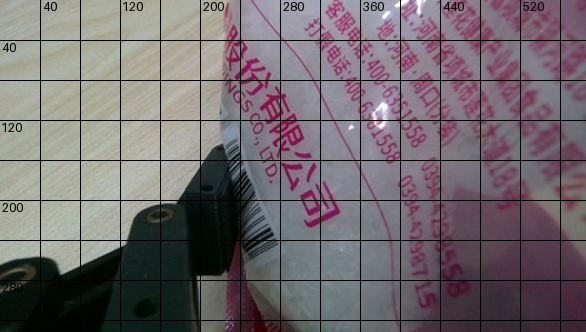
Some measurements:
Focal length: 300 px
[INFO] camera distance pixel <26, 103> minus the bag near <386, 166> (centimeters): 7.1
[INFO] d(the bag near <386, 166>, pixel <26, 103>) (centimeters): 15.2
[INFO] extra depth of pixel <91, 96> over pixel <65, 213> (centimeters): 2.2
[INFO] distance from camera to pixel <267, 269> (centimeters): 6.9
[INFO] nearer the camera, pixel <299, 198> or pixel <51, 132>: pixel <299, 198>
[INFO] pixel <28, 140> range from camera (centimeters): 12.0
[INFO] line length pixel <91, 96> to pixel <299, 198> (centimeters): 11.6
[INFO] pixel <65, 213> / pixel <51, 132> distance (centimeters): 3.8
